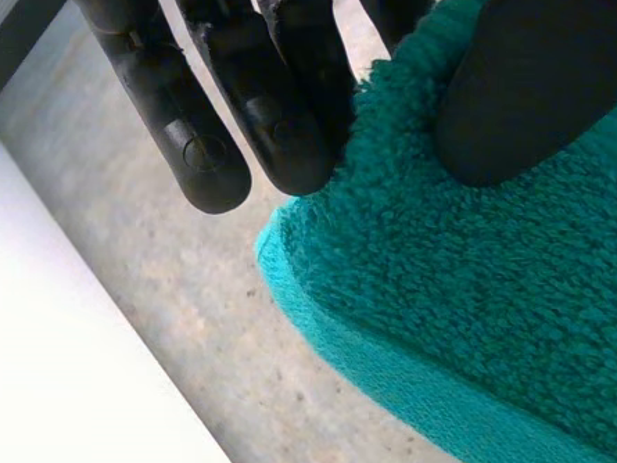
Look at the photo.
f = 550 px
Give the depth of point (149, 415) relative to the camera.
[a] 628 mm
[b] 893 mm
[a] 628 mm
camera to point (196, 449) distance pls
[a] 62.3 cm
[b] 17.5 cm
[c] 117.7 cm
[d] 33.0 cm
[a] 62.3 cm
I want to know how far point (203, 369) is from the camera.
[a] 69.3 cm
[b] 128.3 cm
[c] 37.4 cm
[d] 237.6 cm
[a] 69.3 cm
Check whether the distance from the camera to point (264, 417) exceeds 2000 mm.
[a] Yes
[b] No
[b] No
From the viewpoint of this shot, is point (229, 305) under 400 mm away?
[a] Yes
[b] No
[b] No
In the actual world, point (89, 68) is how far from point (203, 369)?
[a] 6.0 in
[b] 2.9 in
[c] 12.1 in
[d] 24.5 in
[d] 24.5 in
